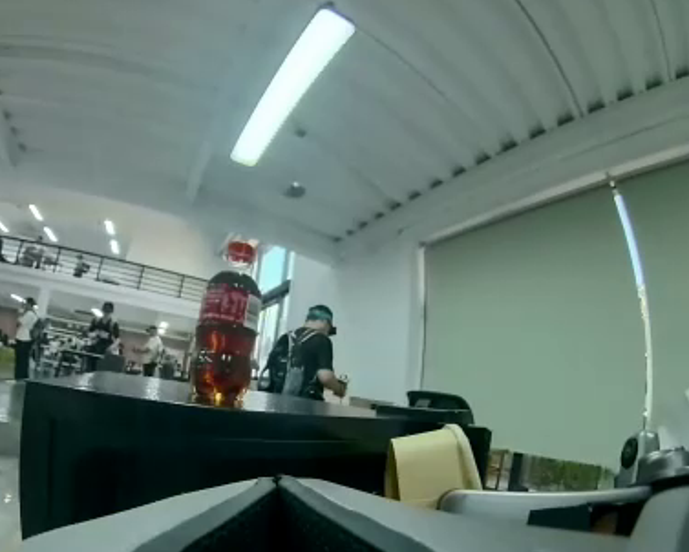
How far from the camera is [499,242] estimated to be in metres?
2.343

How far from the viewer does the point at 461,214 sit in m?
2.483

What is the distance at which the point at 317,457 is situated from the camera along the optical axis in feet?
0.607

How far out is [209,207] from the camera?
2685mm

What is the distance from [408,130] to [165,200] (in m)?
2.254

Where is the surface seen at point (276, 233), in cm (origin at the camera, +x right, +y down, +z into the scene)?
(-75.2, -50.8, 315.6)

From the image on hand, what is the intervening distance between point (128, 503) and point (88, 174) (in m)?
3.169

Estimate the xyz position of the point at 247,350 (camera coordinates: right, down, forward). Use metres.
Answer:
(-0.086, 0.066, 0.232)

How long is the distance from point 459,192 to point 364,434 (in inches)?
103.94

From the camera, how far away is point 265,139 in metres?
1.740

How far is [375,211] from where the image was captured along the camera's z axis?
311.0 centimetres

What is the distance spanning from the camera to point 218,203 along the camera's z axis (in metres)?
2.752

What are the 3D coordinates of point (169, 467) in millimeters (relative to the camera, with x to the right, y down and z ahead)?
(-101, 113, 116)

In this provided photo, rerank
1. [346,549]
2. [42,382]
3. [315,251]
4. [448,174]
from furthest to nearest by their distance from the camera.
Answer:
1. [315,251]
2. [448,174]
3. [42,382]
4. [346,549]

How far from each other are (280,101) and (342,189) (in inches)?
52.35

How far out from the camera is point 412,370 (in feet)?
7.958

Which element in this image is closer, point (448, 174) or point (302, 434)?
point (302, 434)

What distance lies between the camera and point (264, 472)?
155 mm

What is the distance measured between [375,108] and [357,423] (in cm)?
217.4

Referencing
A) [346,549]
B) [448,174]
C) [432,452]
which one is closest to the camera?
[346,549]

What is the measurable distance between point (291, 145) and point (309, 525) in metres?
2.495

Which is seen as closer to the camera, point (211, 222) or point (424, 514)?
point (424, 514)

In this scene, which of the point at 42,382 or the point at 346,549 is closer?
the point at 346,549
